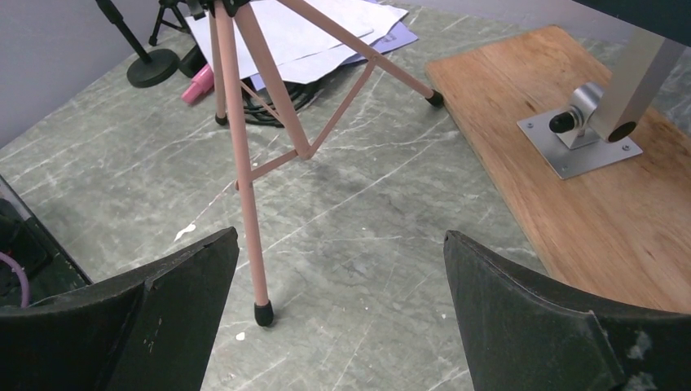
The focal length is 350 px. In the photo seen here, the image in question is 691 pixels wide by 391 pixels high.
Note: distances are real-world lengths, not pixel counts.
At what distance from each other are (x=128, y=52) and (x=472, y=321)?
949 mm

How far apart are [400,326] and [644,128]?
0.37 m

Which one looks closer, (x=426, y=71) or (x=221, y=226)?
(x=221, y=226)

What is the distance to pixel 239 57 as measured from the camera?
62.4cm

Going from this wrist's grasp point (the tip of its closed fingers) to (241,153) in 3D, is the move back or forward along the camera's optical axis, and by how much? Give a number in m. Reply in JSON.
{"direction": "forward", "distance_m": 0.168}

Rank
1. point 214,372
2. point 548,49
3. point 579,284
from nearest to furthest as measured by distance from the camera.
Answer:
point 579,284
point 214,372
point 548,49

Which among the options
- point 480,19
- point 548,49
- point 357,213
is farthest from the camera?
point 480,19

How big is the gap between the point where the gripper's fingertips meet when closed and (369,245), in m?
0.27

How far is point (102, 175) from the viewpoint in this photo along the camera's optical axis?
0.58m

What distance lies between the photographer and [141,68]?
718 millimetres

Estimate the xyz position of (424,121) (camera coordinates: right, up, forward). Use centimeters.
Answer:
(10.5, 10.3, 50.7)

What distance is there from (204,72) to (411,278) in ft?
1.69

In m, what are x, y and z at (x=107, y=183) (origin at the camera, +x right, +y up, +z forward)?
(-0.392, 0.016, 0.563)

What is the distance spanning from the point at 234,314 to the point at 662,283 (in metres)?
0.43

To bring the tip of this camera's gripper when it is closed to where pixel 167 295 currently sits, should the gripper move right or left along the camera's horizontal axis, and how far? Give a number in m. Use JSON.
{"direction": "left", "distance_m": 0.043}

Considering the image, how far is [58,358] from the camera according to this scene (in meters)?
0.06

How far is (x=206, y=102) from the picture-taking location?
24.94 inches

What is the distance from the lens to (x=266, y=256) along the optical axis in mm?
432

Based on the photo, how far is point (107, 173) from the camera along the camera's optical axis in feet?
1.89

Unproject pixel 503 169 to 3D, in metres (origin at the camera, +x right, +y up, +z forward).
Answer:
(0.182, 0.029, 0.424)

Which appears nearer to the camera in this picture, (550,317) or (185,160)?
(550,317)

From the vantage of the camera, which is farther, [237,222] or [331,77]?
[331,77]

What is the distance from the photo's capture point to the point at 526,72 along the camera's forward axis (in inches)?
19.94

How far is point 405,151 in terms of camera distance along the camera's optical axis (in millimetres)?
483

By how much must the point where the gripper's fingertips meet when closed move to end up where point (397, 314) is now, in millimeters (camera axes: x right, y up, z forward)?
(52, -106, 215)

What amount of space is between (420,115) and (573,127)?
0.20m
